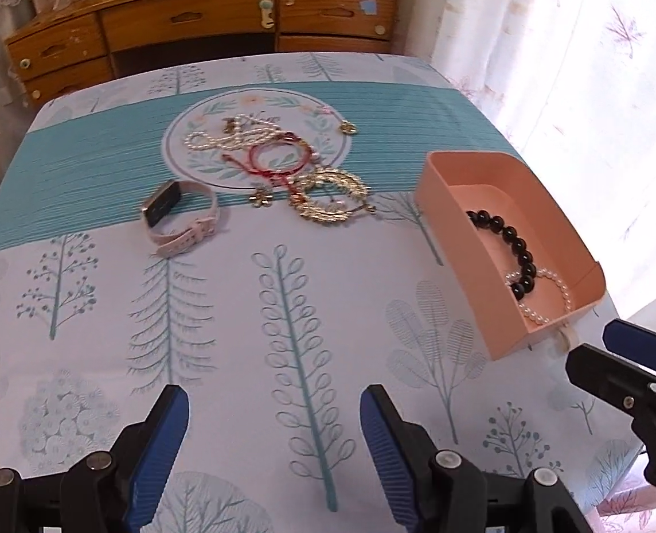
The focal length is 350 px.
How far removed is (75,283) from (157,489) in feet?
0.76

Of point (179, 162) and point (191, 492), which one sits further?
point (179, 162)

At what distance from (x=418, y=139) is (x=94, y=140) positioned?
0.38 metres

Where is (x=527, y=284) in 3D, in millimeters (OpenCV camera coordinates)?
(167, 12, 259)

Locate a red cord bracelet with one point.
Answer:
(269, 154)

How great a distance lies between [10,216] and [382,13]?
1013 mm

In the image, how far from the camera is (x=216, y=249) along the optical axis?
0.866 feet

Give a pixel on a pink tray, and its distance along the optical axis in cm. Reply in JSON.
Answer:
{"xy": [452, 203], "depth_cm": 26.4}

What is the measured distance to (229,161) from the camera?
0.33 meters

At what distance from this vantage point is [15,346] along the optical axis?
19.1 centimetres

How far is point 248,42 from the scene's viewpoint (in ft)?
2.79

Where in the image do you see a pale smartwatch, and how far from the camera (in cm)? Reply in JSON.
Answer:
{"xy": [182, 215], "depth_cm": 28.0}

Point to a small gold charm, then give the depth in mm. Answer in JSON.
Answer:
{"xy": [348, 127], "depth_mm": 370}

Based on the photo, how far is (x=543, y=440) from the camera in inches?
8.08

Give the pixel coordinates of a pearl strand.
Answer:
(199, 140)

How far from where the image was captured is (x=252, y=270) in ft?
0.84

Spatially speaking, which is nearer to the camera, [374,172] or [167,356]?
[167,356]

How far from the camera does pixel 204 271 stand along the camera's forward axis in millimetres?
252

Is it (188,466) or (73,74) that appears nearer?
(188,466)

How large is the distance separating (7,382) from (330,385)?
0.25 m

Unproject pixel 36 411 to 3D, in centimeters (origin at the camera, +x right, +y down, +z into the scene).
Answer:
(-20.4, 10.0, 16.9)

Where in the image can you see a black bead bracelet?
(508, 244)

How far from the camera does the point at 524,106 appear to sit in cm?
53.6
